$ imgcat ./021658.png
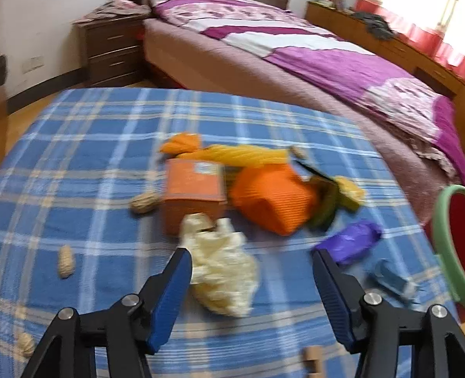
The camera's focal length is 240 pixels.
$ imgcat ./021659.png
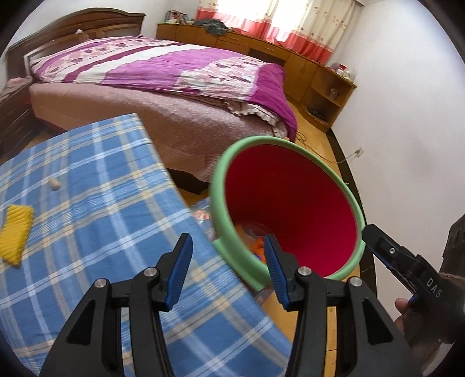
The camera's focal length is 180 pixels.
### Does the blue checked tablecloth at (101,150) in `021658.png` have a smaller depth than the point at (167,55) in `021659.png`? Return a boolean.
True

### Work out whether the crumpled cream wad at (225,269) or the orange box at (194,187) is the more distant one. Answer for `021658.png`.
The orange box

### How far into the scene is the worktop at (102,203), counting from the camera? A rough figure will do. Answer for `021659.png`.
18 centimetres

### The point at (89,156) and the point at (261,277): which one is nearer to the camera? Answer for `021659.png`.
The point at (261,277)

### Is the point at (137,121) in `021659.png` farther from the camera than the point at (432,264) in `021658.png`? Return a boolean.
True

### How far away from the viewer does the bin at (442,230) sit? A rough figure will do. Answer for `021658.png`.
23 centimetres

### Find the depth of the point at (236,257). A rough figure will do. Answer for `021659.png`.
18 centimetres

